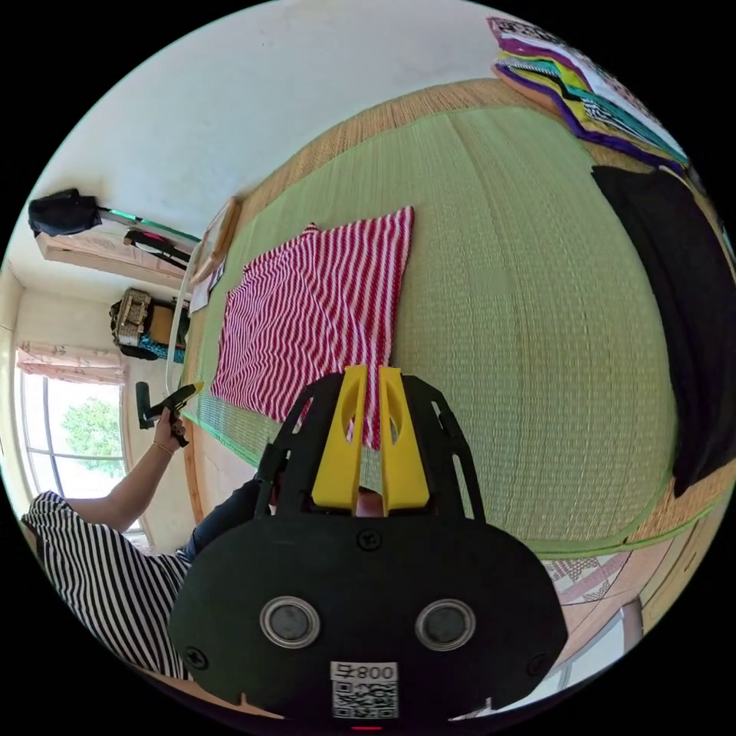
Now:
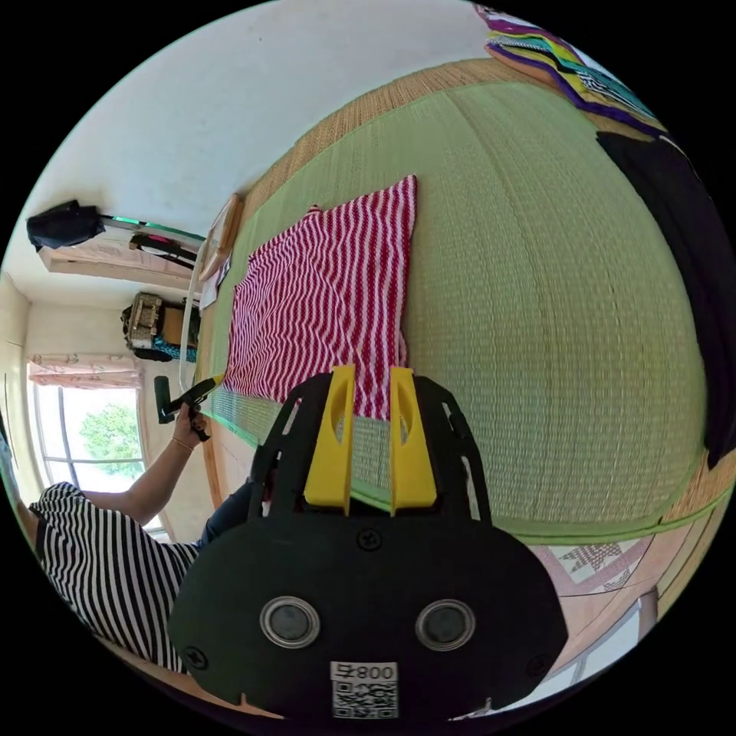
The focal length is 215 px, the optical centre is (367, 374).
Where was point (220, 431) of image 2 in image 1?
[202, 438]
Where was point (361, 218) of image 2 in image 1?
[357, 246]
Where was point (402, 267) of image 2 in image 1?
[393, 301]
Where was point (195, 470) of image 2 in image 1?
[175, 475]
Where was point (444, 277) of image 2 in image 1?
[432, 312]
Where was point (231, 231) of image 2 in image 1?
[226, 236]
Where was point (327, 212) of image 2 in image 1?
[325, 233]
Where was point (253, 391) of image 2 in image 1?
[242, 402]
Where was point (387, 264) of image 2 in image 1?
[379, 296]
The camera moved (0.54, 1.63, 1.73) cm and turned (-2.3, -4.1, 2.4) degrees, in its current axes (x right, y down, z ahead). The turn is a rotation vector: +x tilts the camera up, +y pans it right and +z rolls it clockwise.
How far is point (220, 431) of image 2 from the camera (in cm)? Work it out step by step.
Same point in image 1: (202, 438)
Lens distortion: too large to triangulate
Estimated depth: about 220.0 cm
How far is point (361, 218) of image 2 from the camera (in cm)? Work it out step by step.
Same point in image 1: (357, 246)
Lens distortion: too large to triangulate
Estimated depth: about 23.7 cm
